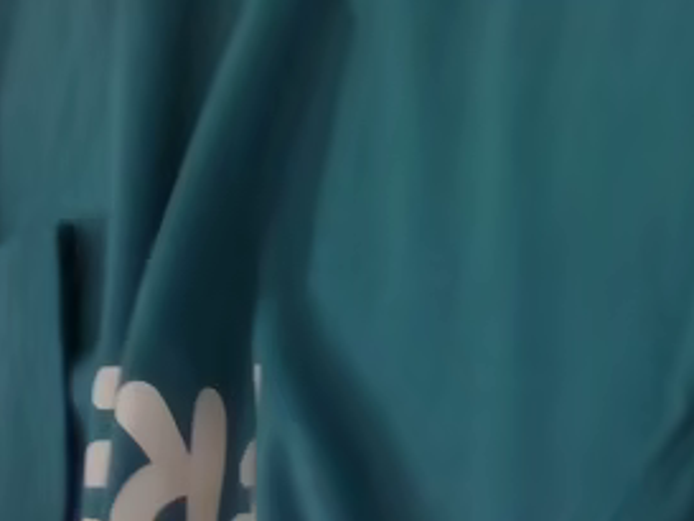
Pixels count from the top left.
1. So how far away from us is the lettering at (176, 466) in this picture (centimeters)? Leave out the unit.
41.1
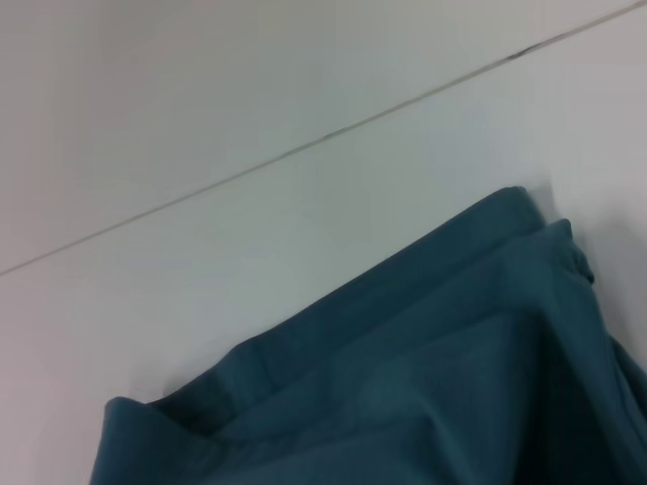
2. So how far away from us is pixel (30, 201) in this picture (centimeters)? Leave out the unit.
56.6
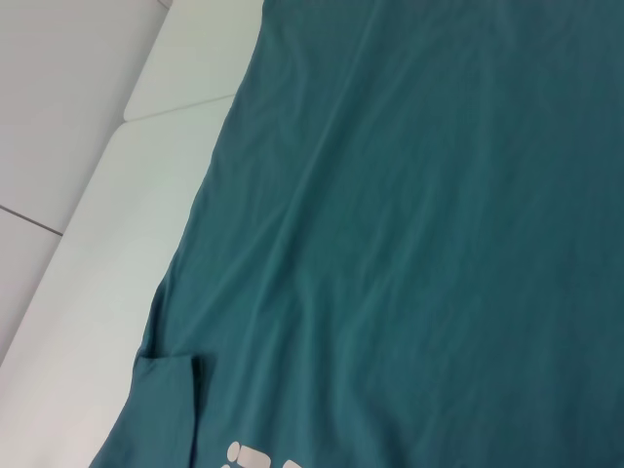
3. So how far away from us is the shirt at (409, 215) in this picture (centimeters)? Leave out the unit.
38.6
